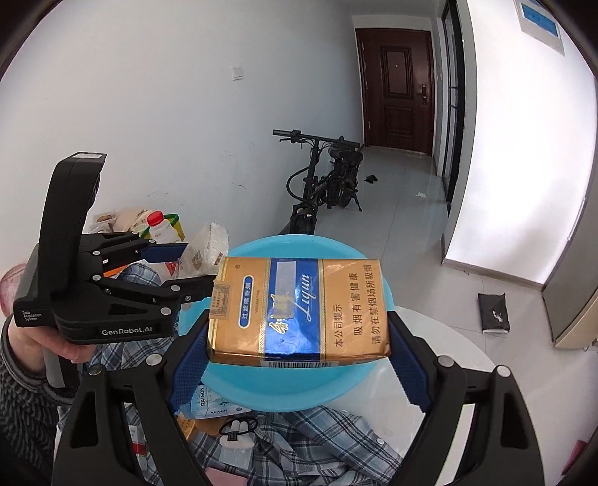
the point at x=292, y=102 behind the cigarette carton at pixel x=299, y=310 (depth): 142.2 cm
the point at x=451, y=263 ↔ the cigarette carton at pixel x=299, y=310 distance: 167.2 cm
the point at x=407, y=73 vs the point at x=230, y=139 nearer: the point at x=230, y=139
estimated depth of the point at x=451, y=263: 136.8 cm
